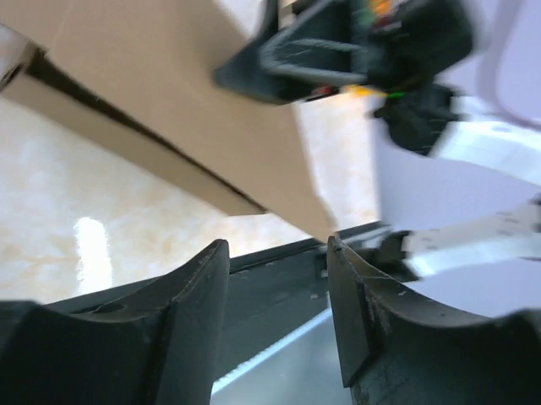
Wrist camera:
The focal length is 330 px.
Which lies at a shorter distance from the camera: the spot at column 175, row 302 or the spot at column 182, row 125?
the spot at column 175, row 302
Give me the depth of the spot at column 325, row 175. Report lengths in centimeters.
65.2 centimeters
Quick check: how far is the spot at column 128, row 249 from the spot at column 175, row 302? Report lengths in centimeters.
27.1 centimeters
